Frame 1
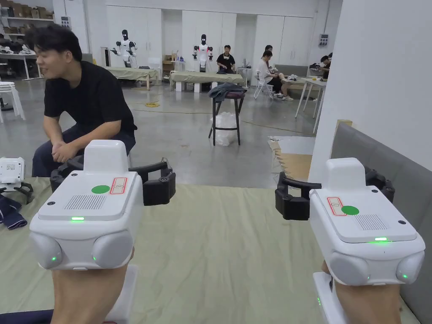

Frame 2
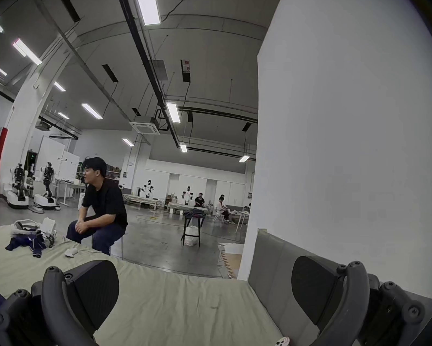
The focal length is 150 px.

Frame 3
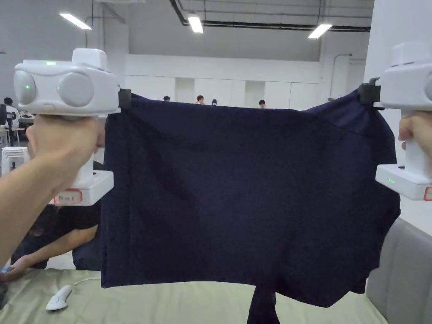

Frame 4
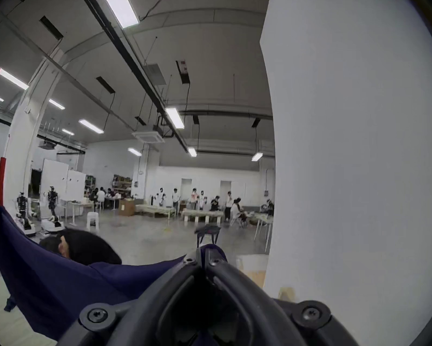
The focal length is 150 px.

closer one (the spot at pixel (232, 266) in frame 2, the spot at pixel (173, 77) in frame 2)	the spot at pixel (232, 266) in frame 2
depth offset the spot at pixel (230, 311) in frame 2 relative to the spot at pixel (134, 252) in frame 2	-4.8 feet
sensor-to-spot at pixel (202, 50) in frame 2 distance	12.9 feet
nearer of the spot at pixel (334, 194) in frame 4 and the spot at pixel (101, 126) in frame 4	the spot at pixel (334, 194) in frame 4
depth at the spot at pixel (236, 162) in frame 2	30.8 feet
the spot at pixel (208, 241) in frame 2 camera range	11.7 feet
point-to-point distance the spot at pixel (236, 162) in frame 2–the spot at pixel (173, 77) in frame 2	19.6 feet
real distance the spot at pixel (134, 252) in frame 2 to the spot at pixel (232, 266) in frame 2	5.1 feet
